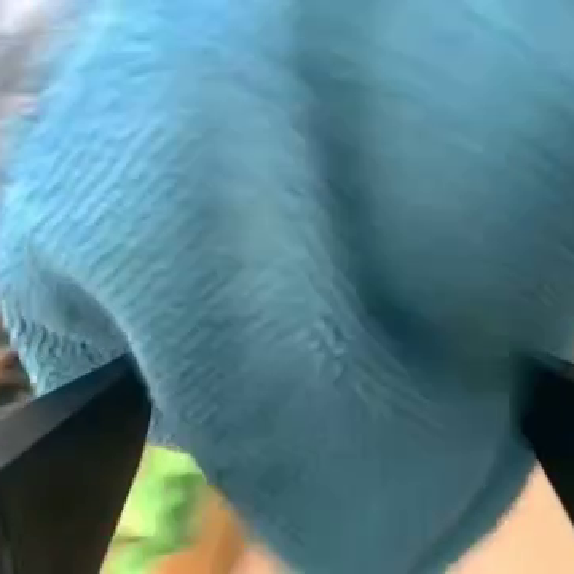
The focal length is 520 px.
- From where this photo was taken, how far away is the blue towel located at (337,190)?
A: 39.0cm
B: 18.0cm
C: 8.3cm
- C
- According to the camera on the gripper, do we move up or down to point at the blue towel located at (337,190)?
A: up
B: down
- A
